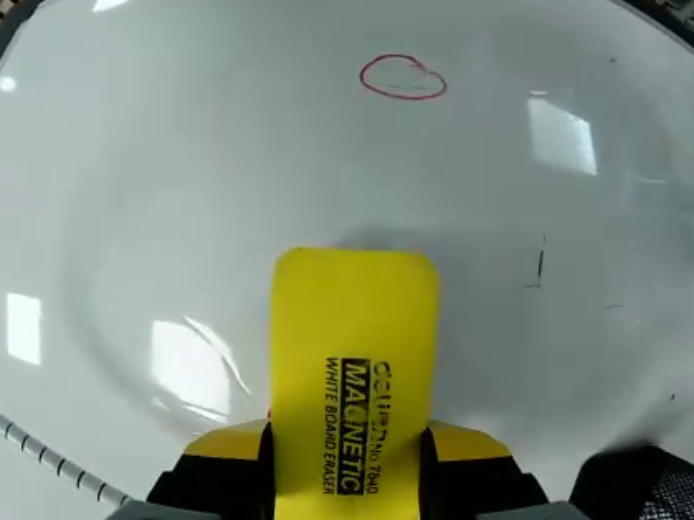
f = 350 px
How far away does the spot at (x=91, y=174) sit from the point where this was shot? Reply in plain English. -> 15.0 centimetres from the camera.
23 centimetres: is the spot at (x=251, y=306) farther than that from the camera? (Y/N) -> N
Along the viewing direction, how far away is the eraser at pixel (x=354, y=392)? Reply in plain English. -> The eraser at pixel (x=354, y=392) sits about 9.0 centimetres away.
